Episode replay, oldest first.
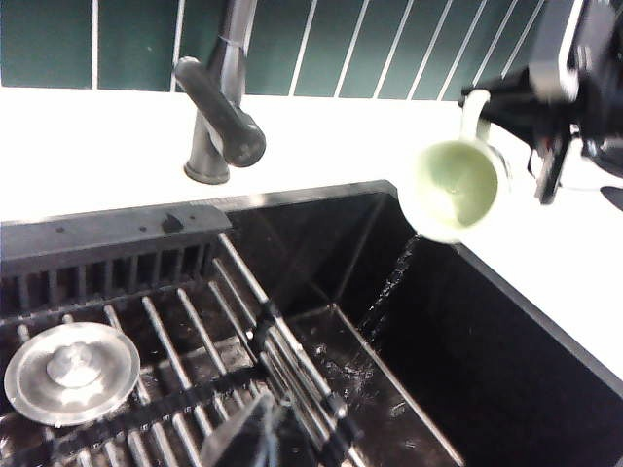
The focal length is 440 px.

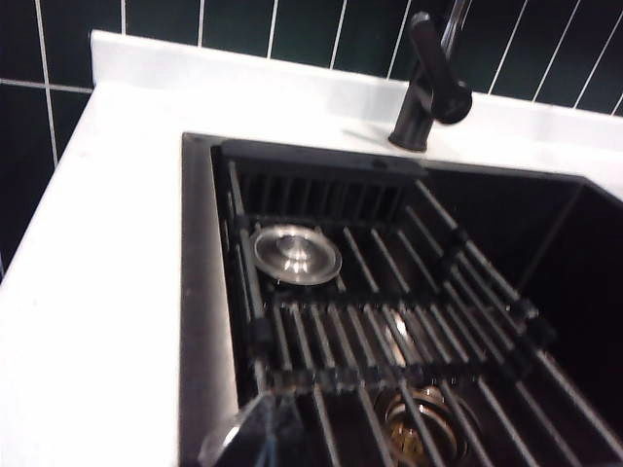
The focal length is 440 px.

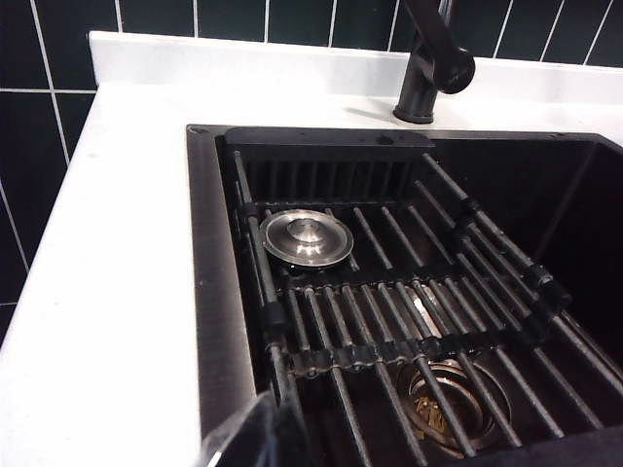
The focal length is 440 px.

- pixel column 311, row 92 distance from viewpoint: 21.6 inches
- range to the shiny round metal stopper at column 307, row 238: 15.1 inches
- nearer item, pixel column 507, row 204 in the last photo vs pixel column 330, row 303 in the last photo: Pixel column 330, row 303 in the last photo
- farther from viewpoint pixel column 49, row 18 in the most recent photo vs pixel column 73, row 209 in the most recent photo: Pixel column 49, row 18 in the most recent photo
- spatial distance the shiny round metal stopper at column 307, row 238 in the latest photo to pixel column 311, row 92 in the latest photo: 9.6 inches
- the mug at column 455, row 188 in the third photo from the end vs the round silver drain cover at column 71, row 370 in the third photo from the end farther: The mug
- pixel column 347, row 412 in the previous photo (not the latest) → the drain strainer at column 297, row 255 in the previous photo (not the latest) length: 5.3 inches
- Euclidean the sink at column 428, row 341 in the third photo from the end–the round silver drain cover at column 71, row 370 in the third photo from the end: 15.1 inches
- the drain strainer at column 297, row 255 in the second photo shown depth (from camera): 15.0 inches
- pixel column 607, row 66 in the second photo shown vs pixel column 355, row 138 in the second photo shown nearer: Pixel column 355, row 138 in the second photo shown
